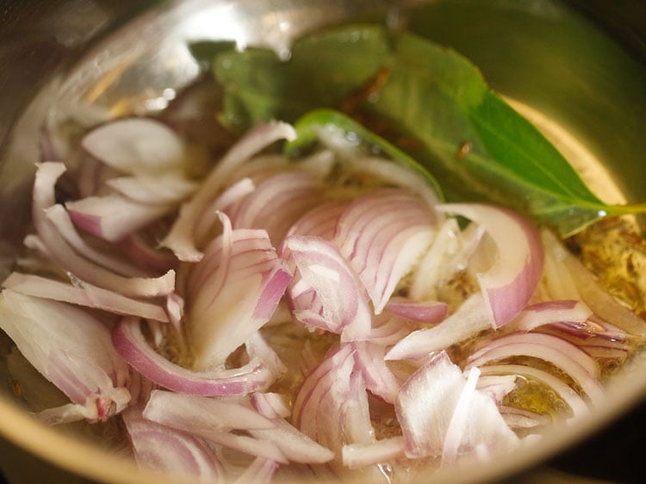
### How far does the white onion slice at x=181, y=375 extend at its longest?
3.8 cm

